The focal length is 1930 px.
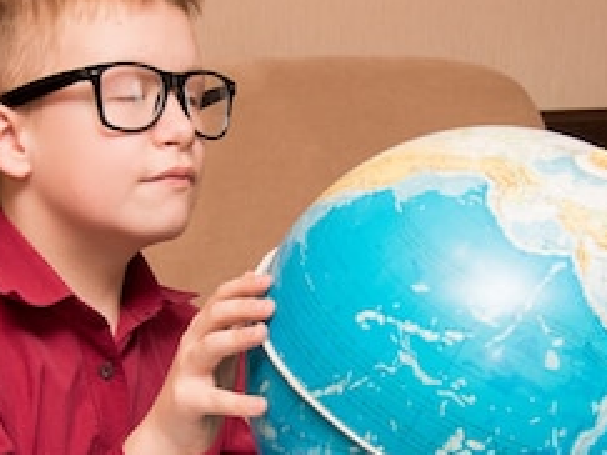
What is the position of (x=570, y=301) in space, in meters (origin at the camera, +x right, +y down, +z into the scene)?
(0.19, 0.05, 1.40)

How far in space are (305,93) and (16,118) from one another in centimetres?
107

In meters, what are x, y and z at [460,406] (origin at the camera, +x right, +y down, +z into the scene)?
(0.11, 0.13, 1.39)

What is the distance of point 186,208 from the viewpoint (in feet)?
6.12

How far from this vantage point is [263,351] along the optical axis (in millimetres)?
1528

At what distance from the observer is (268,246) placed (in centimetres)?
283

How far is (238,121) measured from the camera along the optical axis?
2896 mm

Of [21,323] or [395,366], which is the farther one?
[21,323]

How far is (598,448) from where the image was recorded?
1394 mm

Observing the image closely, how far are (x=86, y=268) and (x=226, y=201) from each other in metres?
0.86

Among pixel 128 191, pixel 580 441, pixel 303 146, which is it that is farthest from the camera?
pixel 303 146

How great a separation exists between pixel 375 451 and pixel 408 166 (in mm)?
232

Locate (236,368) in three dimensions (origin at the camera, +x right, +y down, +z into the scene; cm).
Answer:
(-6, 12, 167)

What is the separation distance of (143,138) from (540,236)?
549 mm

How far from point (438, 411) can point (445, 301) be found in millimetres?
80

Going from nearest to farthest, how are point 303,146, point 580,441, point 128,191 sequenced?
1. point 580,441
2. point 128,191
3. point 303,146

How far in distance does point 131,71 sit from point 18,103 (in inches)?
5.0

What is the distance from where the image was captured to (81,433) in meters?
1.96

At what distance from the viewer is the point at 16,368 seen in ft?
6.36

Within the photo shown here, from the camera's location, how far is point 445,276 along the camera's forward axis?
1.41 m

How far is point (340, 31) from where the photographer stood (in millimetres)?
3446

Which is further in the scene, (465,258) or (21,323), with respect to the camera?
(21,323)

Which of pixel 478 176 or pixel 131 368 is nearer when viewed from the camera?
pixel 478 176
